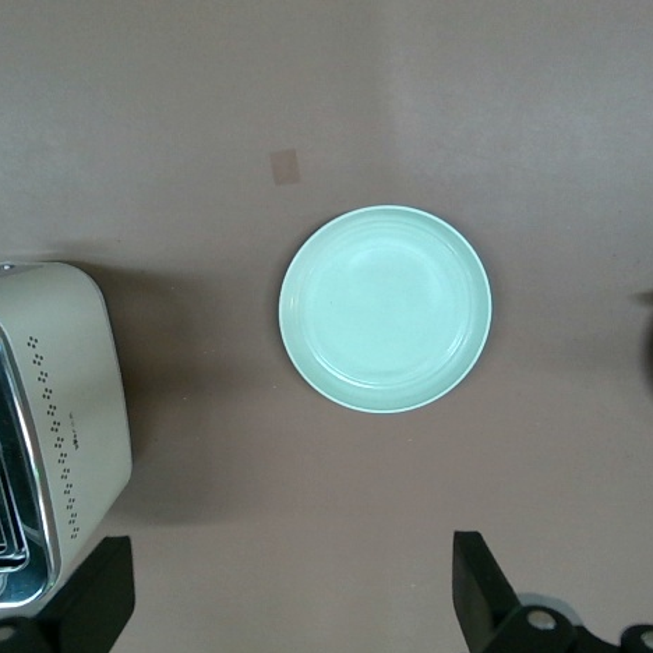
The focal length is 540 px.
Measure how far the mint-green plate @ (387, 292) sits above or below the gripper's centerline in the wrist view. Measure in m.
0.077 m up
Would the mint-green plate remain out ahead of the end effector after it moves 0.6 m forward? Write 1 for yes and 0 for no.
0
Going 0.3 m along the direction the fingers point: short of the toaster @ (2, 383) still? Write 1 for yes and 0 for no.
0
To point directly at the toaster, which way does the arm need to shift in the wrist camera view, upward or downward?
up
